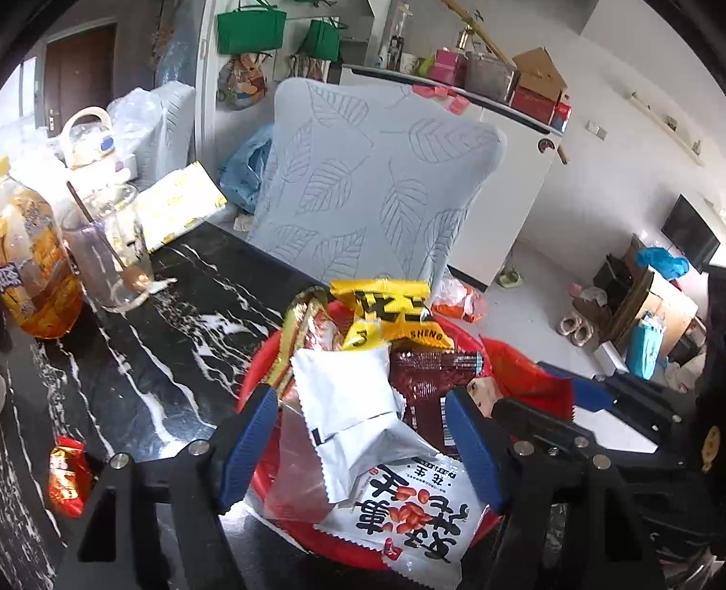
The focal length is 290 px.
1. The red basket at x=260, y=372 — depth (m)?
0.156 meters
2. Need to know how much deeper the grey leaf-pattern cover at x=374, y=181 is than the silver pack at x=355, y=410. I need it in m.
0.371 meters
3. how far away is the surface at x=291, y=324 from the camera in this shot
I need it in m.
0.168 meters
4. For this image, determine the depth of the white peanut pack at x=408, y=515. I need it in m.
0.098 meters
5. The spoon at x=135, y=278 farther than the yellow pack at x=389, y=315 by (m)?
0.055 meters
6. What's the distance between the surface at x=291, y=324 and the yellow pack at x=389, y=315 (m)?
0.057 meters
